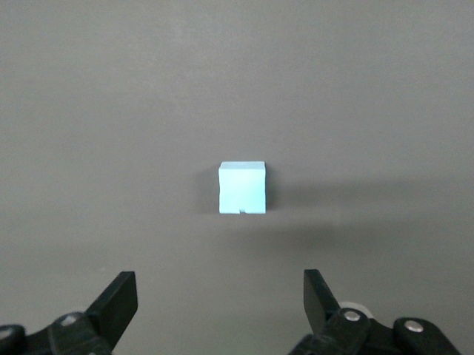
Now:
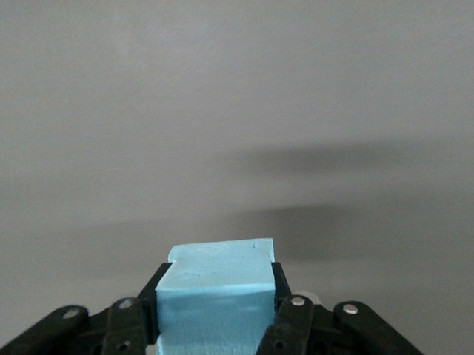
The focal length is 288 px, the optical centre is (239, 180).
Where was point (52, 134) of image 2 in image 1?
[118, 95]
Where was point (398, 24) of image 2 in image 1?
[382, 14]
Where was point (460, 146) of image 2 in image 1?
[430, 107]
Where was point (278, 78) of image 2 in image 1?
[294, 52]
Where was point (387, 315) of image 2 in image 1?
[379, 249]
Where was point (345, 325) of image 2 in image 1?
on the gripper
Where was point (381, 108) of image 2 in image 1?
[370, 76]
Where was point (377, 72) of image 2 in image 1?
[367, 49]
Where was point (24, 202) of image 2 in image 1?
[90, 149]
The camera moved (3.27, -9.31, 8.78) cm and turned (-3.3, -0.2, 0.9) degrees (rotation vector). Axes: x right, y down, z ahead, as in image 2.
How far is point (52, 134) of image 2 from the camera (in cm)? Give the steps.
Match in image 1: (118, 95)
Lens distortion: small
With the camera's turn undone = (118, 95) rotated by (3.3, 0.2, -0.9) degrees = (115, 79)
Disparity in x = 115 - 52 = 63 px
Pixels from centre = 115 - 239 = -124 px
Depth = (focal length * move right - pixels from centre * move ahead) / disparity = (288 * 3.27 - (-124) * 8.78) / 63 = (941.76 - (-1088.72)) / 63 = 2030.48 / 63 = 32.2 cm
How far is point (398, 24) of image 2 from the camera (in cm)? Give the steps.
Match in image 1: (382, 14)
Lens distortion: small
With the camera's turn undone = (382, 14) rotated by (3.3, 0.2, -0.9) degrees = (386, -12)
Disparity in y = -12 - 24 = -36 px
Pixels from centre = -12 - 180 = -192 px
Depth = (focal length * move down - pixels from centre * move ahead) / disparity = (288 * (-9.31) - (-192) * 8.78) / (-36) = (-2681.28 - (-1685.76)) / (-36) = -995.52 / (-36) = 27.7 cm
